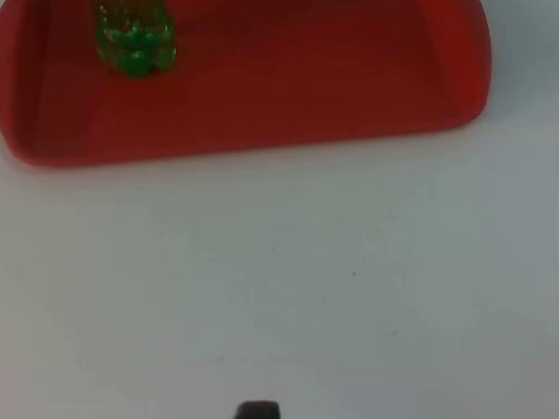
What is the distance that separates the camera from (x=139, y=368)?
44.5 centimetres

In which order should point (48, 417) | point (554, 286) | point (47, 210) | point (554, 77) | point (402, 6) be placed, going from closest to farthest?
point (48, 417) → point (554, 286) → point (47, 210) → point (554, 77) → point (402, 6)

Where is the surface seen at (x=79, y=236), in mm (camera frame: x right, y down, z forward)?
(-131, 18, 514)

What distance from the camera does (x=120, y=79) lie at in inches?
24.23

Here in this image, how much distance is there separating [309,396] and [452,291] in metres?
0.114

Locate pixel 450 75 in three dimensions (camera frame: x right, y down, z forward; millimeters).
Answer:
(132, -103, 601)

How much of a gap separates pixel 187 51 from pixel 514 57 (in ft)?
0.865

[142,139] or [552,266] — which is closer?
[552,266]

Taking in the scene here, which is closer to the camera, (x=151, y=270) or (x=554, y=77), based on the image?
(x=151, y=270)

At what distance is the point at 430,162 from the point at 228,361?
0.211m

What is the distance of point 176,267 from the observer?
1.621 ft

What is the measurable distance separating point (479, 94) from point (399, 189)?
0.103 meters

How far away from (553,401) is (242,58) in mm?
356

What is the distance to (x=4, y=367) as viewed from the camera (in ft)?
1.472

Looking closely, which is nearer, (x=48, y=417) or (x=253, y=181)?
(x=48, y=417)

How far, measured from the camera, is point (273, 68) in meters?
0.620

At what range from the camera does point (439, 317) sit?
0.463 meters

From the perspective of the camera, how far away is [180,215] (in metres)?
0.524

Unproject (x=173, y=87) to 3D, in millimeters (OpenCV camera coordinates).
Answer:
(-81, -94, 608)

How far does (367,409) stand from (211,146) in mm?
227

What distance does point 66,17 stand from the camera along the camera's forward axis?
67.1 centimetres

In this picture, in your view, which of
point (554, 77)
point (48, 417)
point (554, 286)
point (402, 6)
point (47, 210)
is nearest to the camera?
point (48, 417)

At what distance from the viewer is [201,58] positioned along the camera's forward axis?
63.2 cm
